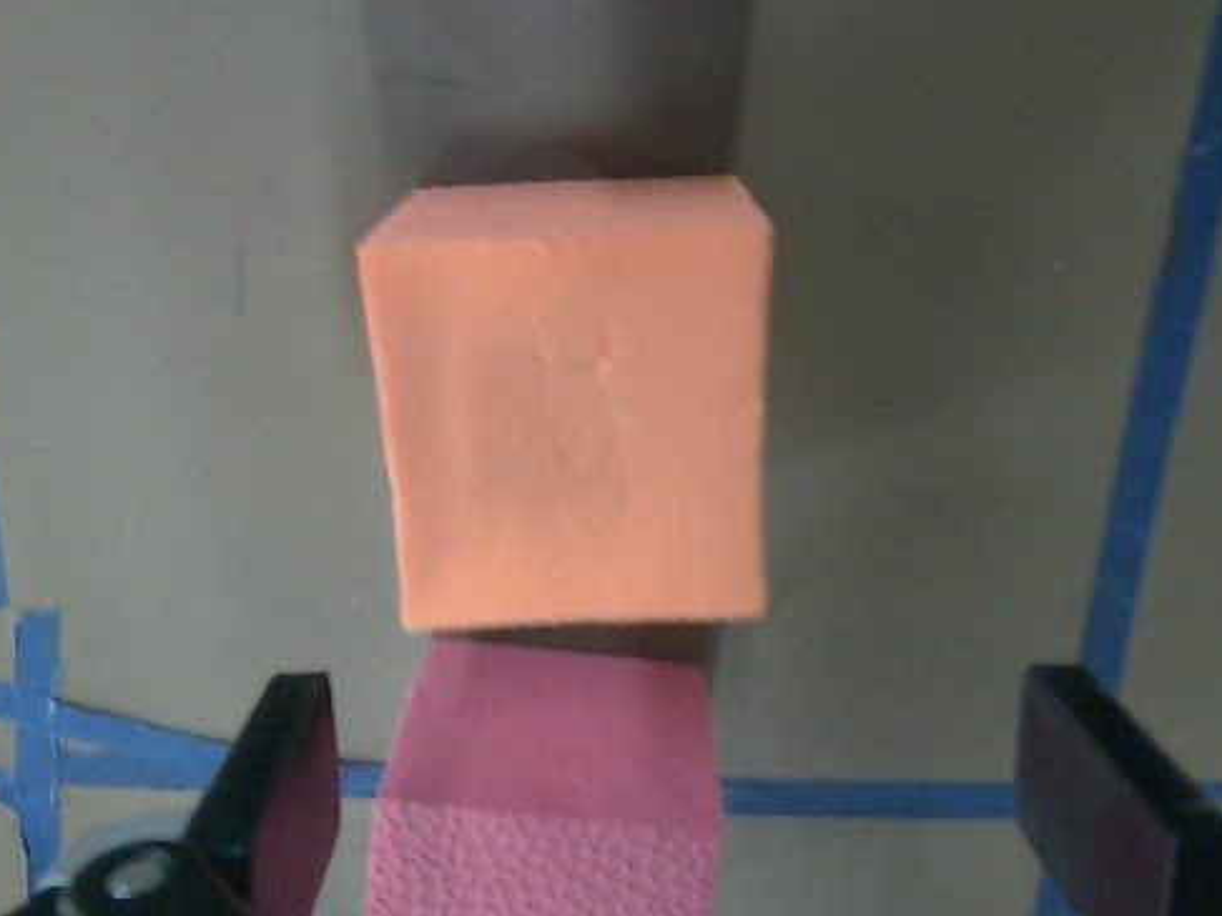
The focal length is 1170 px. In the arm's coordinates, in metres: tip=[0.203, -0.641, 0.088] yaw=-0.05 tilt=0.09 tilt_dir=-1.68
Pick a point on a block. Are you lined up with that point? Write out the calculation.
Block: at (568, 330)
Going straight down, the gripper lands at: (669, 599)
Error right in the image ≈ -0.015 m
Error up in the image ≈ 0.045 m
Image right, in the arm's axes = (cos(yaw), sin(yaw)) = (cos(-0.05), sin(-0.05)) = (0.999, -0.050)
Image up, in the arm's axes = (-sin(yaw), cos(yaw)) = (0.050, 0.999)
Move = error right · image right + error up · image up = -0.015 · (0.999, -0.050) + 0.045 · (0.050, 0.999) = (-0.013, 0.046) m
New position = tip + move = (0.203, -0.641) + (-0.013, 0.046) = (0.190, -0.595) m
Length of the move = √((-0.013)² + 0.046²) = 0.048 m
Lined up (within 0.02 m)? 0.048 ≥ 0.02, so no
